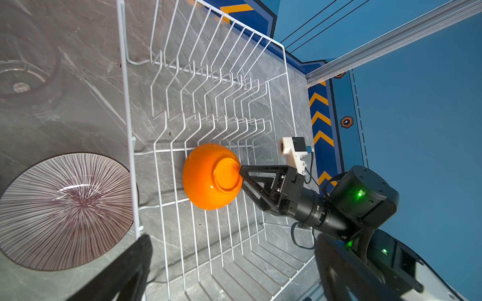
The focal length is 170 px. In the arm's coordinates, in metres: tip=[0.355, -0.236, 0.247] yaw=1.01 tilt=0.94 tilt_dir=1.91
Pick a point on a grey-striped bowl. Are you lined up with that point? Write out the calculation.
Grey-striped bowl: pixel (65, 208)
Going straight down, the gripper lands at: (138, 209)
Offset right in the picture: about -0.083 m
Offset up in the picture: about 0.007 m
Picture right, in the arm's axes = (cos(yaw), sin(yaw)) = (cos(1.01), sin(1.01)) = (0.532, 0.847)
Picture up, in the arm's axes = (-sin(yaw), cos(yaw)) = (-0.847, 0.532)
Move = offset right * picture right + offset up * picture up = -0.083 * (0.532, 0.847) + 0.007 * (-0.847, 0.532) = (-0.050, -0.067) m
Goal = tip + move = (0.355, -0.236) + (-0.050, -0.067) = (0.305, -0.303) m
Length of the move = sqrt((-0.050)^2 + (-0.067)^2) = 0.084 m
Lined up (within 0.02 m)? 0.084 >= 0.02, so no
